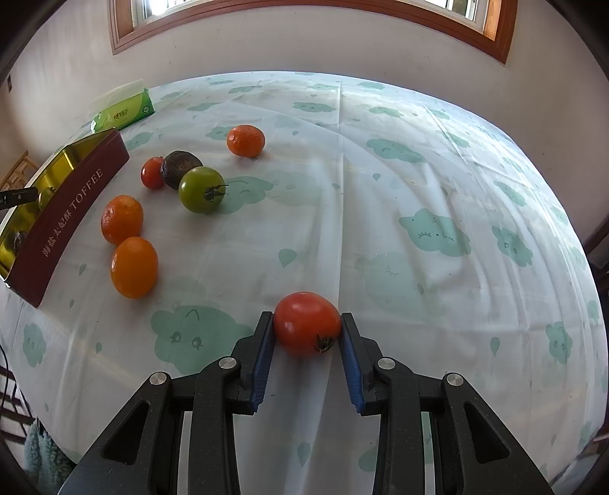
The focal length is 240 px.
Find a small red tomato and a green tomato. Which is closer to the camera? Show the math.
Small red tomato: at (305, 320), depth ~ 10.3 cm
Green tomato: at (201, 189), depth ~ 15.0 cm
Depths: 10.3 < 15.0
Answer: small red tomato
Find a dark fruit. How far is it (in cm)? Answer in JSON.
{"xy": [178, 162], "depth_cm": 17.3}
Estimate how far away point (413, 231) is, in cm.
16.8
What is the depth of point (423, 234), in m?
0.167
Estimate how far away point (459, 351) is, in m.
0.118
